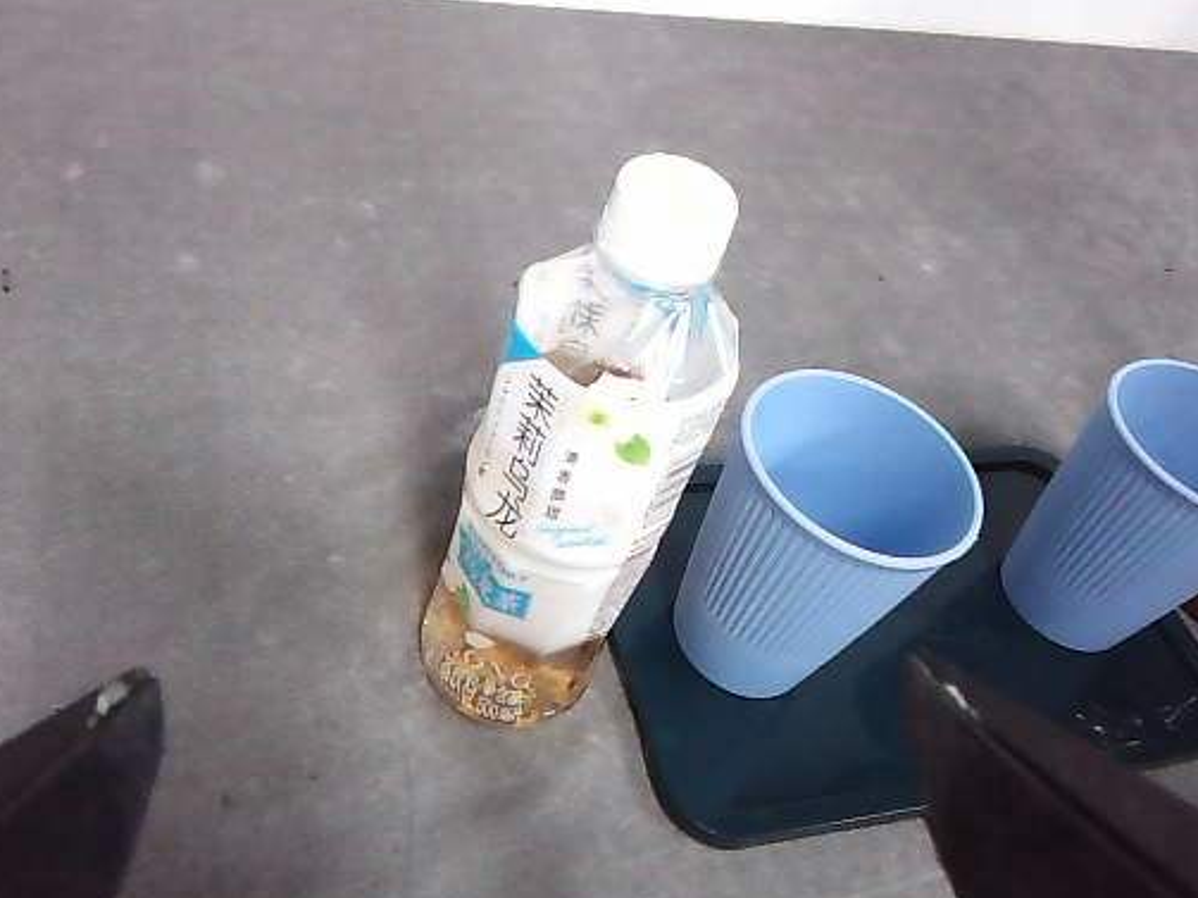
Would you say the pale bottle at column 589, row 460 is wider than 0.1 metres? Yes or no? no
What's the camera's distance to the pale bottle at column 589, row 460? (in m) 0.278 metres
